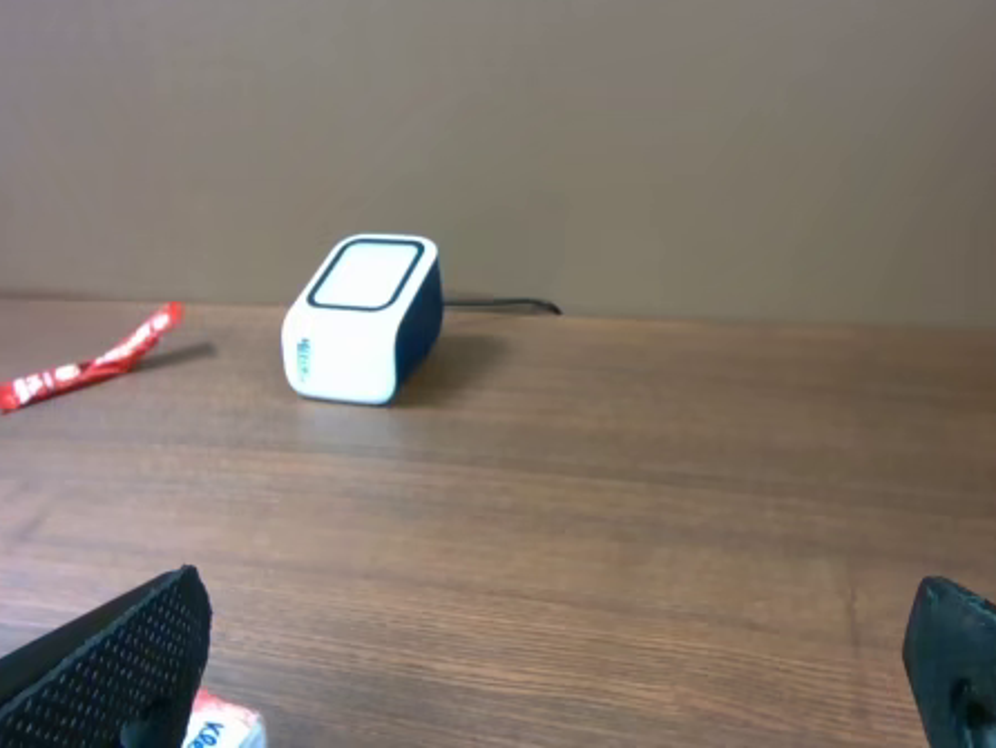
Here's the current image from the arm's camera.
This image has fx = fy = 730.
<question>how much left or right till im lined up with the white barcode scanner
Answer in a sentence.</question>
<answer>Measured sideways from the fingers, the position of the white barcode scanner is 13.6 cm left.</answer>
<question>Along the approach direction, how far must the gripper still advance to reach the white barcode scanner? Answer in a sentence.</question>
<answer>Projected onto the approach axis, the distance from the fingertips to the white barcode scanner comes to 39.1 cm.</answer>
